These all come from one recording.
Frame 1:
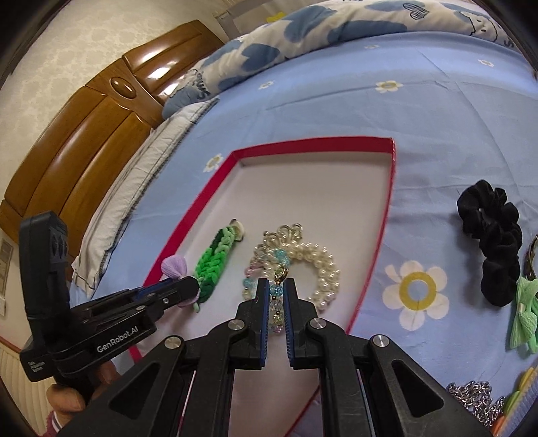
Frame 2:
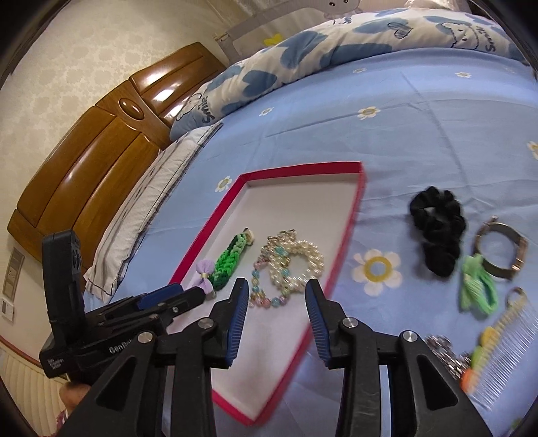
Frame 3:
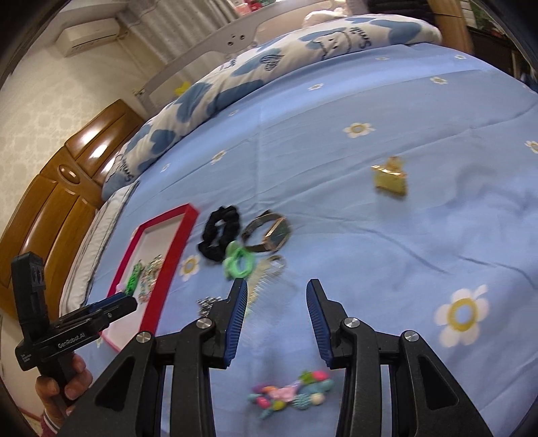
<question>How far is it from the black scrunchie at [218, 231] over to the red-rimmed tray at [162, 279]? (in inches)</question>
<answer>4.5 in.</answer>
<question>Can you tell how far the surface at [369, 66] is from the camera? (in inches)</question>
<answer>17.4 in.</answer>
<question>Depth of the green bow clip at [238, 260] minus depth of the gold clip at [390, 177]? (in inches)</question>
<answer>1.8 in.</answer>
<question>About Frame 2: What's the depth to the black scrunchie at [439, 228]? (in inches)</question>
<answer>5.0 in.</answer>
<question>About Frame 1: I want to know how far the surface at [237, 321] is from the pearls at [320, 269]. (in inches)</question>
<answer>2.9 in.</answer>
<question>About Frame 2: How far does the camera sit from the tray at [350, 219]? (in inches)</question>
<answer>7.3 in.</answer>
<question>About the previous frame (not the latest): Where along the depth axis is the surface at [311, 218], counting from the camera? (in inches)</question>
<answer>9.5 in.</answer>
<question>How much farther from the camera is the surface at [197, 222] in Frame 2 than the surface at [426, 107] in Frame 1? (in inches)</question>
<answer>8.2 in.</answer>
